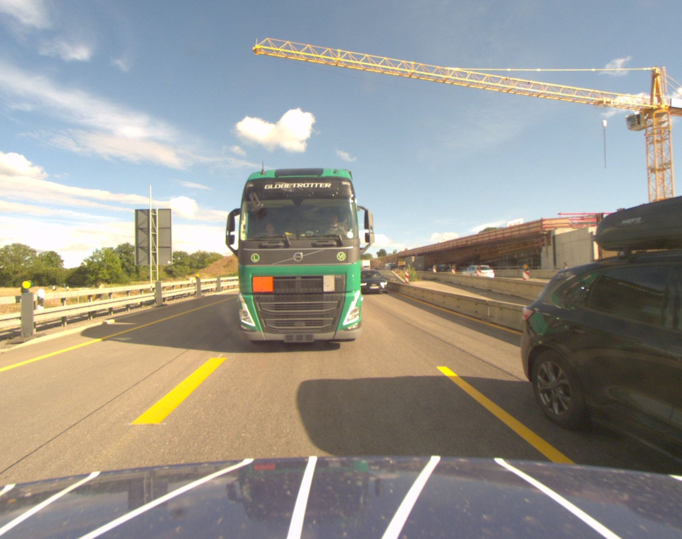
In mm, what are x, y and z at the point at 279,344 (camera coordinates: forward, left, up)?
(6615, 1176, -1385)

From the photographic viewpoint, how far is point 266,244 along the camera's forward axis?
7436 mm

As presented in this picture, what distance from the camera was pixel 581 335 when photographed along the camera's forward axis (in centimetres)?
331

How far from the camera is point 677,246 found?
2828mm

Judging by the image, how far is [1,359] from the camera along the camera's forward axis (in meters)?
7.29

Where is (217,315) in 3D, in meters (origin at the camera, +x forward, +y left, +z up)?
(13.95, 4.94, -1.81)

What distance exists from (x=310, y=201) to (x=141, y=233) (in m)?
15.3

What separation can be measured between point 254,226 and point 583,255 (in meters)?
6.01

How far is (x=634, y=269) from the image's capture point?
9.56ft

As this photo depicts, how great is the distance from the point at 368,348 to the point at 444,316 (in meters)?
5.58

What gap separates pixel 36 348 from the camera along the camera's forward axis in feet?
27.1

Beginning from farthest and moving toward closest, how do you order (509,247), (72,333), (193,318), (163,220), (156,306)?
1. (509,247)
2. (163,220)
3. (156,306)
4. (193,318)
5. (72,333)

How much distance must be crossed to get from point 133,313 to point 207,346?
8644 millimetres

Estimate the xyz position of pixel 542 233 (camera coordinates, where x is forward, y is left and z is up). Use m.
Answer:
(41.59, -21.74, 3.87)

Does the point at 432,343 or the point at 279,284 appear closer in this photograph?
the point at 279,284

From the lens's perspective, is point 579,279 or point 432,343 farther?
point 432,343

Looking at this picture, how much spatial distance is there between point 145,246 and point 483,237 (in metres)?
46.7

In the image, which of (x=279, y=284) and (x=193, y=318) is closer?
(x=279, y=284)

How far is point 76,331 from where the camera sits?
10.4m

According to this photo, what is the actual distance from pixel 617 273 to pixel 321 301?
4.66 metres

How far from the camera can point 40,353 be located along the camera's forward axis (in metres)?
7.73

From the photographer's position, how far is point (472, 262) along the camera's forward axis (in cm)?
6569

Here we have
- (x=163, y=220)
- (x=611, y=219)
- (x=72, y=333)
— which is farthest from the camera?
(x=611, y=219)
